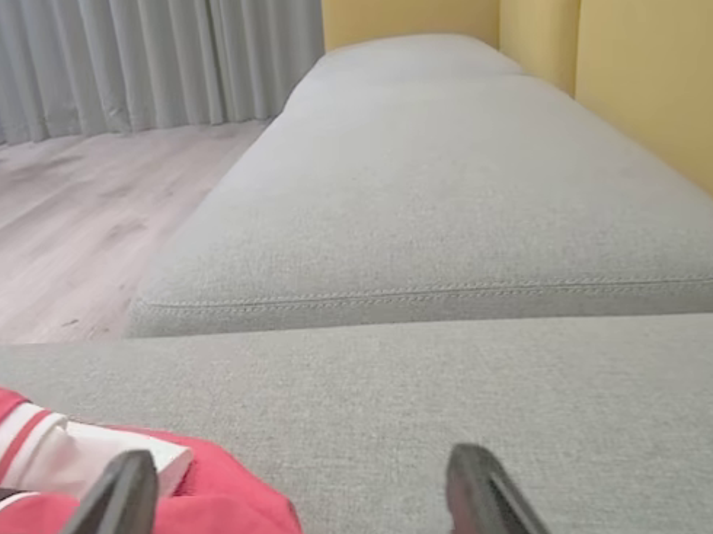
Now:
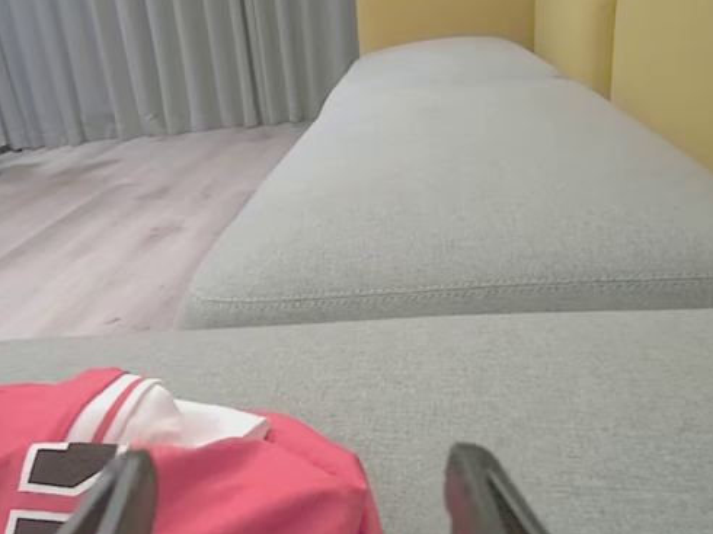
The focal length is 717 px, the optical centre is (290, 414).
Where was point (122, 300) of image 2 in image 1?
[81, 301]
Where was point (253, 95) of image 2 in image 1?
[220, 91]
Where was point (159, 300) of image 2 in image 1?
[119, 301]
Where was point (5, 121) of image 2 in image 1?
out of view
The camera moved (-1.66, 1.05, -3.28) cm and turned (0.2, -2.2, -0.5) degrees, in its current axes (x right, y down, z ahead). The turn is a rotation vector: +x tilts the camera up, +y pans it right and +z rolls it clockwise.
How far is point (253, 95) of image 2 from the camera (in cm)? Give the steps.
Match in image 1: (220, 91)
Lens distortion: small
Without the rotation = (220, 91) rotated by (-0.2, 2.2, 0.5) degrees = (251, 94)
Disparity in x = 251 - 253 = -2 px, too small to triangulate
Estimated depth: about 357.8 cm
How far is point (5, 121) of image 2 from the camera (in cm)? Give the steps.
Match in image 1: out of view, so can't triangulate
Estimated depth: about 385.0 cm
